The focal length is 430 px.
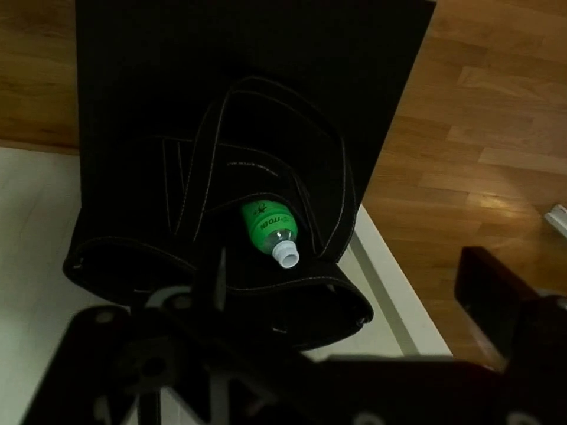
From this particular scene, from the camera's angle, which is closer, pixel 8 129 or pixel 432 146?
pixel 8 129

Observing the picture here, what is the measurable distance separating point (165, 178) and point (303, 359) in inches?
21.98

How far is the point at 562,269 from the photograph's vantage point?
177.5 centimetres

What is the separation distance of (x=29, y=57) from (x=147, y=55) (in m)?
0.57

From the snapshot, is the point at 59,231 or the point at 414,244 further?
the point at 414,244

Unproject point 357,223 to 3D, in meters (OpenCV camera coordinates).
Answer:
(0.191, 0.029, 1.138)

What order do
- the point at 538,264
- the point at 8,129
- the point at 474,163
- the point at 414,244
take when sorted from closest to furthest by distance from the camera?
the point at 8,129
the point at 474,163
the point at 414,244
the point at 538,264

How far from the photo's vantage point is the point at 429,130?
134.2cm

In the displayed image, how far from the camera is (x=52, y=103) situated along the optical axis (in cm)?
111.3

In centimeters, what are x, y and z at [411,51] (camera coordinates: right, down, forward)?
(21.2, -26.9, 73.6)

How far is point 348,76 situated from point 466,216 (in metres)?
1.00

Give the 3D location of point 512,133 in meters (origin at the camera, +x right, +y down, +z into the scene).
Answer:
(0.709, -0.247, 1.397)

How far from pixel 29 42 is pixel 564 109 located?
1519mm

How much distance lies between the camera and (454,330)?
178.1cm

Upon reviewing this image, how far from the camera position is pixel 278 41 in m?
0.70

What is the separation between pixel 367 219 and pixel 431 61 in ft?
1.56

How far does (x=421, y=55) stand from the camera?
1.21m

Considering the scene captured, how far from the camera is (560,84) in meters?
1.33

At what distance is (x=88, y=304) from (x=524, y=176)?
1.39 metres

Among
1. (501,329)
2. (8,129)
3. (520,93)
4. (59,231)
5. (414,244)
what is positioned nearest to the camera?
(501,329)

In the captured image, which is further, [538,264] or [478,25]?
[538,264]

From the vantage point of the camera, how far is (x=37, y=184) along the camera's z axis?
41.04 inches

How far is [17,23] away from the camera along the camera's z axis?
3.281 feet
